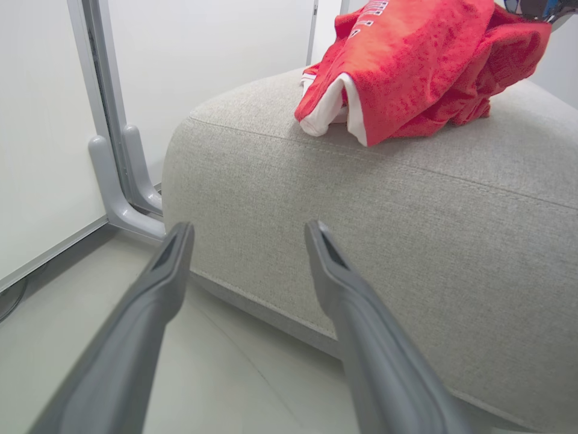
The camera sees the spot at pixel x=177, y=73 at a depth of 0.645 m.
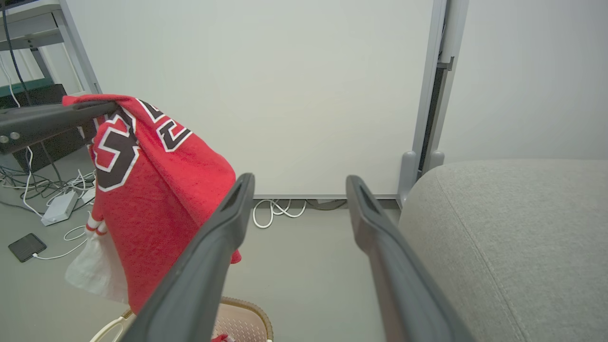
The camera sees the jersey at x=162, y=190 at a depth of 0.201 m.
